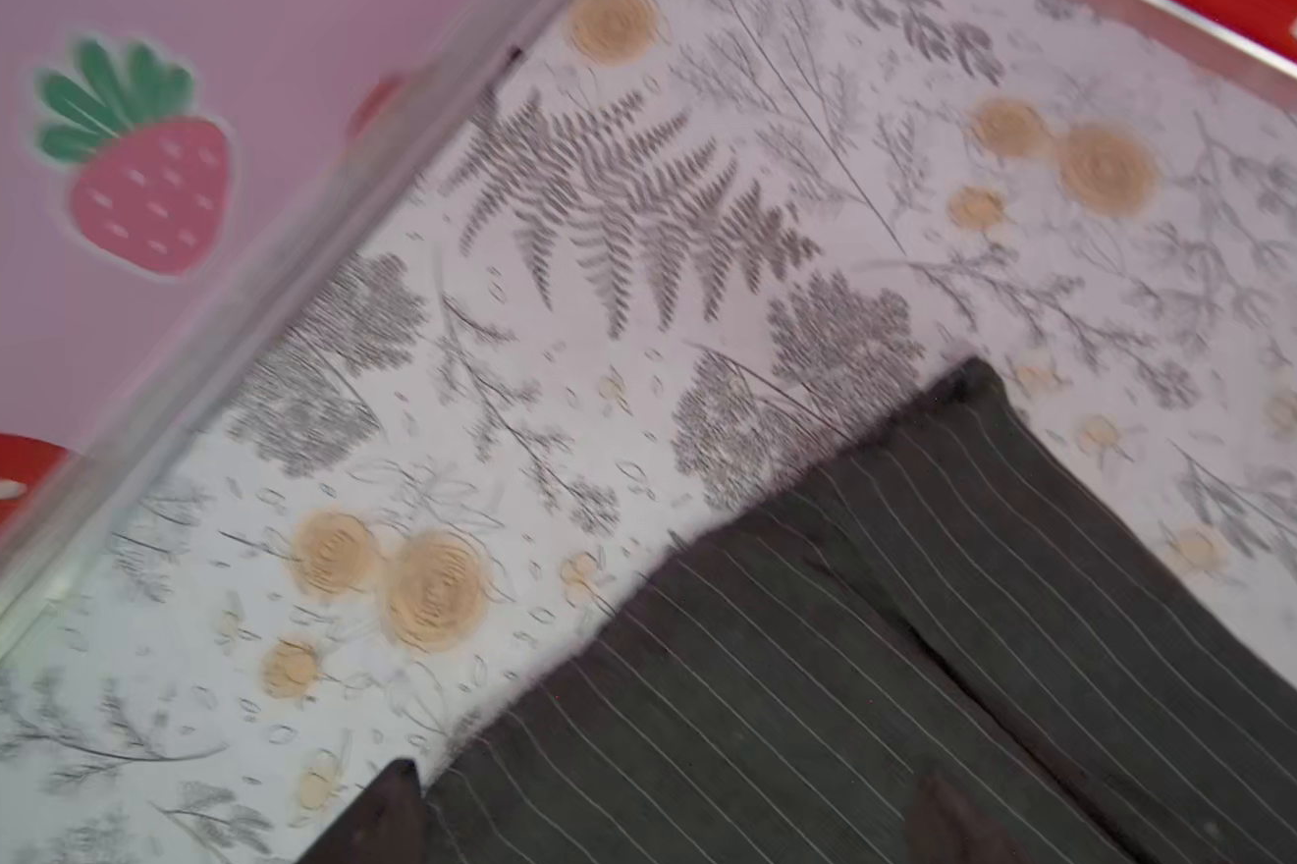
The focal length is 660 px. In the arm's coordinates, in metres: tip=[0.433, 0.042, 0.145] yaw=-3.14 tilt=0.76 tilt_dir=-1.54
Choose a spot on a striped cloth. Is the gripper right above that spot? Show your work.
Striped cloth: at (925, 617)
Spot straight below the gripper: (671, 704)
Offset right in the picture ≈ 0.087 m
Offset up in the picture ≈ 0.025 m
Picture right, in the arm's axes = (cos(yaw), sin(yaw)) = (cos(-3.14), sin(-3.14)) = (-1.000, -0.002)
Picture up, in the arm's axes = (-sin(yaw), cos(yaw)) = (0.002, -1.000)
Move = offset right * picture right + offset up * picture up = 0.087 * (-1.000, -0.002) + 0.025 * (0.002, -1.000) = (-0.087, -0.025) m
Goal = tip + move = (0.433, 0.042) + (-0.087, -0.025) = (0.346, 0.017) m
Distance to move = sqrt((-0.087)^2 + (-0.025)^2) = 0.091 m
Lined up (within 0.02 m)? 0.091 >= 0.02, so no
